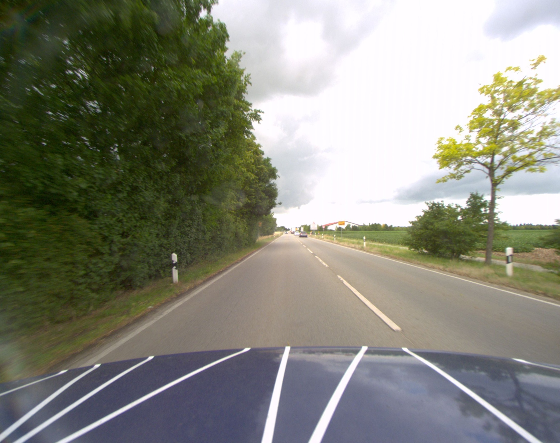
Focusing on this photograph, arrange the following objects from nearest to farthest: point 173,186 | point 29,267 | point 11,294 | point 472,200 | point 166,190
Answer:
point 11,294
point 29,267
point 166,190
point 173,186
point 472,200

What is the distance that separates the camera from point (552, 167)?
7.24 m

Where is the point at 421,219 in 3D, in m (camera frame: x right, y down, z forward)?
(6.96, -0.07, 10.98)

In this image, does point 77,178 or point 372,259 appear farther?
point 372,259

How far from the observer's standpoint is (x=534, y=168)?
7.45m

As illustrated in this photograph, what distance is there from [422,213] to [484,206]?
2.24 metres

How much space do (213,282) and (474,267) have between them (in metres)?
10.7

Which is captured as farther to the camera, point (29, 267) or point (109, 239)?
point (109, 239)

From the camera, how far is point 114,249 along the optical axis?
5504mm

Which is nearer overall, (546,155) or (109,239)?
(109,239)

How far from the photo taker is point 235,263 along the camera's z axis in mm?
11949

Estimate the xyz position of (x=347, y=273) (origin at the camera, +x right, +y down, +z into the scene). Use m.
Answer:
(2.59, 2.01, 8.52)

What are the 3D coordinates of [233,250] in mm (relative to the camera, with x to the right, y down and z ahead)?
(-3256, 2060, 15957)

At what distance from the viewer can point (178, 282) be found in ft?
25.0

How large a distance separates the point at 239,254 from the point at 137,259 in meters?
11.3

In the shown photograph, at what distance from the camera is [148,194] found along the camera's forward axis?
6.21 m

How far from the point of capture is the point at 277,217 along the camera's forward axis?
7047 cm

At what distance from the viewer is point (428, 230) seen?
1216 centimetres

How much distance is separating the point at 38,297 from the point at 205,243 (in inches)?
290

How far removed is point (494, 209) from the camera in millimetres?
8273

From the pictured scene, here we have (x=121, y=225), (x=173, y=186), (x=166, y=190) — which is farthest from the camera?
(x=173, y=186)

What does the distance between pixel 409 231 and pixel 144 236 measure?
12.9 metres

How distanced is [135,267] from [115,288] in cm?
62
